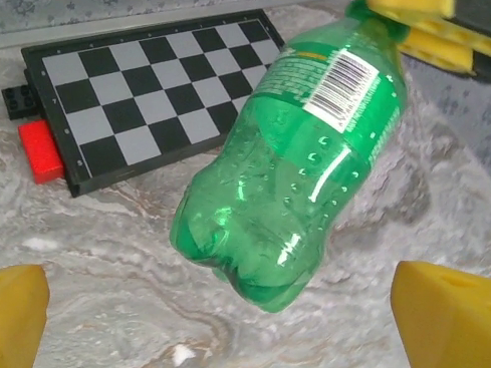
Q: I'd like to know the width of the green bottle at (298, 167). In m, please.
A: Probably around 0.055 metres.
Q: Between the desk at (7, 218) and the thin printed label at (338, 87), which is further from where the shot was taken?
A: The desk is further.
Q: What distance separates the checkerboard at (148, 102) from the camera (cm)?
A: About 46.9 centimetres.
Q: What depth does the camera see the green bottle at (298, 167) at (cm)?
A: 14.4 centimetres from the camera.
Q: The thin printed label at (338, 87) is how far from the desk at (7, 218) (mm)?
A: That's roughly 372 millimetres.
